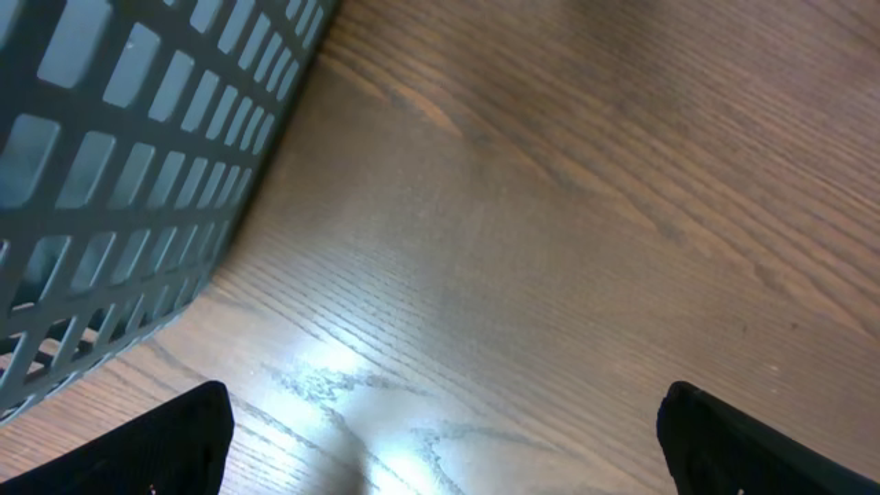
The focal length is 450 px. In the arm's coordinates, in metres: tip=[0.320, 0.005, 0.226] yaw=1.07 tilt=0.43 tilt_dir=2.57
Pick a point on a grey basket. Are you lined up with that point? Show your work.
Grey basket: pixel (147, 87)
Going straight down, the gripper lands at: (430, 284)
Gap right in the image ≈ -0.099 m
Gap up in the image ≈ 0.085 m
Image right, in the arm's axes = (cos(yaw), sin(yaw)) = (cos(1.07), sin(1.07)) = (0.480, 0.877)
Image up, in the arm's axes = (-sin(yaw), cos(yaw)) = (-0.877, 0.480)
Move = gap right · image right + gap up · image up = -0.099 · (0.480, 0.877) + 0.085 · (-0.877, 0.480) = (-0.122, -0.046) m
New position = tip + move = (0.320, 0.005) + (-0.122, -0.046) = (0.198, -0.041) m
Length of the move = √((-0.122)² + (-0.046)²) = 0.130 m
Lined up (within 0.02 m)? 0.130 ≥ 0.02, so no
